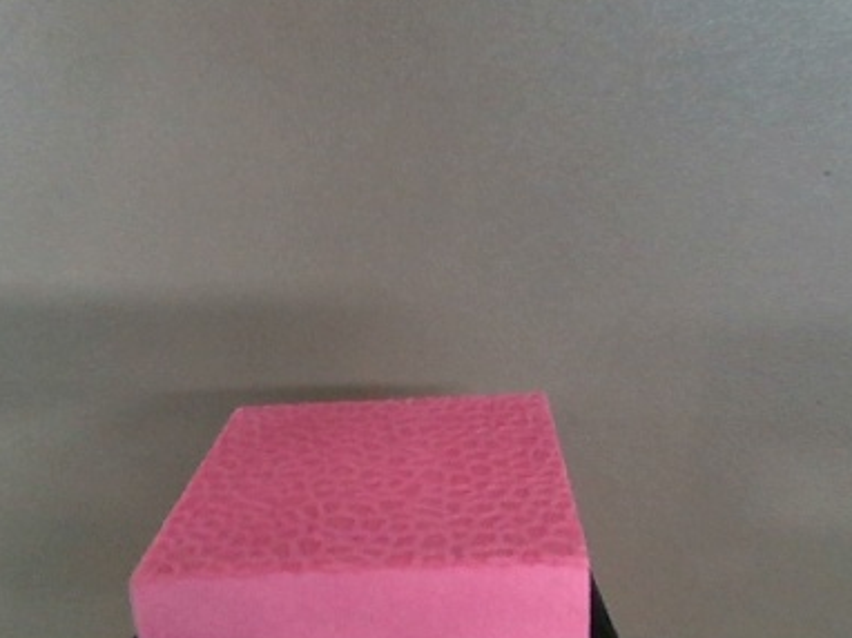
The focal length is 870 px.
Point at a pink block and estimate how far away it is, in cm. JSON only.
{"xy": [360, 592], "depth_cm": 10.8}
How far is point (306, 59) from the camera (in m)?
0.21
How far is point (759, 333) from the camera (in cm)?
21.5
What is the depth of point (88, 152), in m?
0.22
